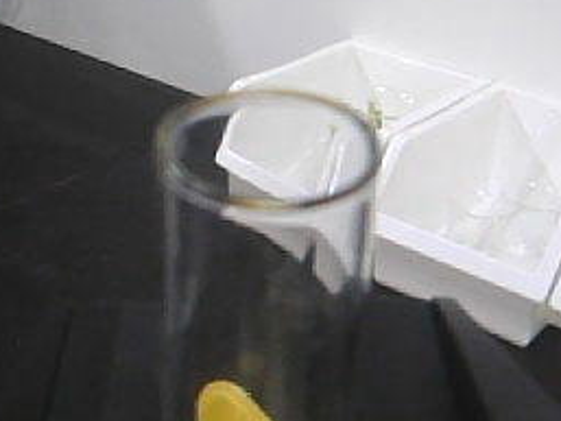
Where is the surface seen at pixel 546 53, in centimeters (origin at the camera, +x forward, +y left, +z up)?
(92.5, -22.8, 13.5)

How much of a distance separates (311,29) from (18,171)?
317 mm

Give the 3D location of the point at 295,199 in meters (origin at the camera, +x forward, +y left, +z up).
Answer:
(0.096, -0.001, 0.001)

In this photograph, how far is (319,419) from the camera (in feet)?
0.314

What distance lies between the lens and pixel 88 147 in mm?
1022

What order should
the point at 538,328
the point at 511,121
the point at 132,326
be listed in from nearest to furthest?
the point at 132,326, the point at 538,328, the point at 511,121

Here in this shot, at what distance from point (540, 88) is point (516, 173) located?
7.8cm

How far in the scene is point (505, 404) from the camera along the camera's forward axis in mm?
93

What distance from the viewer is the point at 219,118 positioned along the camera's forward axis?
0.333 ft

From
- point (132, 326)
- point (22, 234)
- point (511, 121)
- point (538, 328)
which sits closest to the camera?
point (132, 326)

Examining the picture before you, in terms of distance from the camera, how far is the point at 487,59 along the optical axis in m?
0.958

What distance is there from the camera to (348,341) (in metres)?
0.097

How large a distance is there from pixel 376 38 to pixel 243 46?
0.163 m

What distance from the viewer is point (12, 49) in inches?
49.27

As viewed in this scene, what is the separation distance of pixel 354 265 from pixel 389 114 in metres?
0.927

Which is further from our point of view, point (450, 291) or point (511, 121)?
point (511, 121)

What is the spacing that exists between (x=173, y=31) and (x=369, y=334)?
1.090 metres

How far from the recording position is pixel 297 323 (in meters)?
0.096

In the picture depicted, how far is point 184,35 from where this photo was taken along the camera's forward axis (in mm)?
1156

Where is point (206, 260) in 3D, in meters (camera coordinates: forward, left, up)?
(0.096, 0.007, -0.004)

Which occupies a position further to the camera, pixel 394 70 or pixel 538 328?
pixel 394 70

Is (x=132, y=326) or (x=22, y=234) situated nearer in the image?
(x=132, y=326)

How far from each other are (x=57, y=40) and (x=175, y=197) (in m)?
1.219
